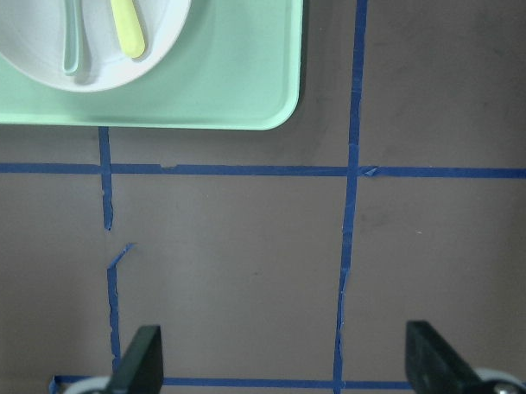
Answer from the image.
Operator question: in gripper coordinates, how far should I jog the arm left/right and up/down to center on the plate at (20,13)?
left: 22.2 centimeters, then up: 19.3 centimeters
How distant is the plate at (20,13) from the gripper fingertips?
approximately 36.6 centimeters
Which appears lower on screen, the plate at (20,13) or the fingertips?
the fingertips
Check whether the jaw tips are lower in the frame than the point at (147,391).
no
